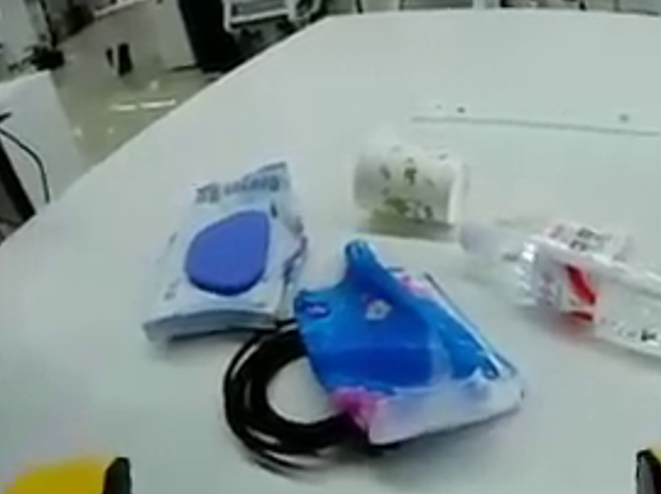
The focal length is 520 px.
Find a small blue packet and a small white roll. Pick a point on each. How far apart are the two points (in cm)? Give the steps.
Small blue packet: pixel (233, 258), depth ≈ 41.2 cm
Small white roll: pixel (412, 184), depth ≈ 40.0 cm
Gap in the image plane ≈ 15.5 cm
Depth gap = 41.2 - 40.0 = 1.2 cm
Distance = √(gap in the image plane² + depth gap²) = √(15.5² + 1.2²) = 15.5 cm
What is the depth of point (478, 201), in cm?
43.9
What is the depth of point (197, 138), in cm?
68.0
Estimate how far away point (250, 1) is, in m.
2.799
